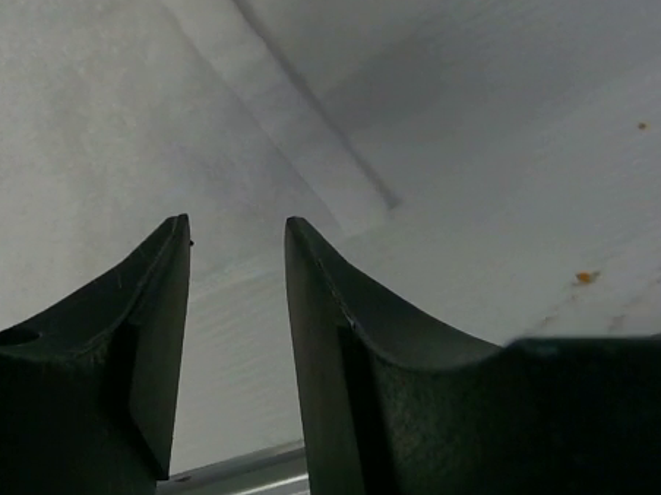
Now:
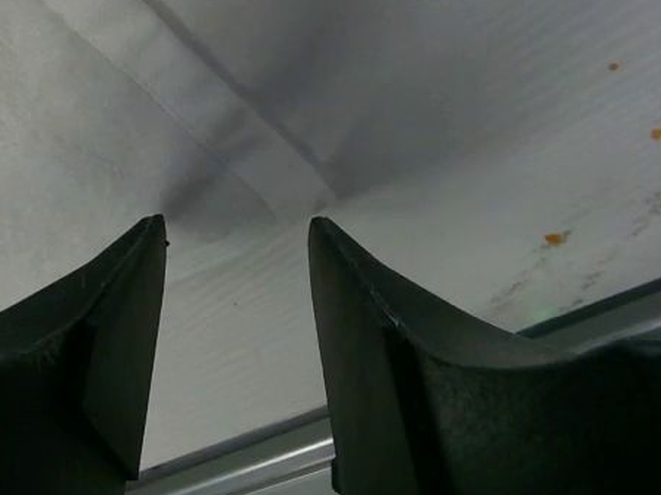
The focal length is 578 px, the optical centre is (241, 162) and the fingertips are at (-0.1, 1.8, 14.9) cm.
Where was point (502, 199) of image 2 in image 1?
[539, 235]
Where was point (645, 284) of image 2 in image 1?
out of view
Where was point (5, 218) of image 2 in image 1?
[107, 206]
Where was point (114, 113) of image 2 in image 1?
[218, 123]
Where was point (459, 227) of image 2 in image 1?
[499, 256]
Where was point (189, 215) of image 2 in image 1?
[266, 219]
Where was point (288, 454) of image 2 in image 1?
[303, 476]
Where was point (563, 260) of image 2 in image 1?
[592, 300]
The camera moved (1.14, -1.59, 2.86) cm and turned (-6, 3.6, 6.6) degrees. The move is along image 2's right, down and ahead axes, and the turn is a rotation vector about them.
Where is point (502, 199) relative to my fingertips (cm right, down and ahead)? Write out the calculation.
Match in image 1: (539, 235)
Lens distortion: small
Corrected for the turn = (539, 235) rotated by (6, -3.6, -6.6) degrees = (496, 142)
Parallax in y = 142 - 199 = -57 px
Pixels from centre = 142 - 162 = -20 px
Depth = (focal length * move down - pixels from centre * move ahead) / parallax = (578 * (-1.59) - (-20) * 2.86) / (-57) = (-919.02 - (-57.2)) / (-57) = -861.82 / (-57) = 15.1 cm
Right of the camera = (x - centre x) * depth / focal length = (502 - 241) * 15.1 / 578 = 6.8 cm
Down from the camera = (y - centre y) * depth / focal length = (199 - 162) * 15.1 / 578 = 1.0 cm
From the fingertips = (right, down, depth) - fingertips = (6.8, 1.0, 15.1) - (-0.1, 1.8, 14.9) = (6.9, -0.8, 0.2) cm
If I closed now, would that point be between the fingertips? no
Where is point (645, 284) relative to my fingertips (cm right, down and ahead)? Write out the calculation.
Match in image 1: out of view, so can't triangulate
Estimated depth ≈ 16.2 cm
Right of the camera ≈ 11.5 cm
Down from the camera ≈ 3.5 cm
From the fingertips = (right, down, depth) - fingertips = (11.5, 3.5, 16.2) - (-0.1, 1.8, 14.9) = (11.6, 1.7, 1.3) cm
If I closed now, would that point be between the fingertips? no
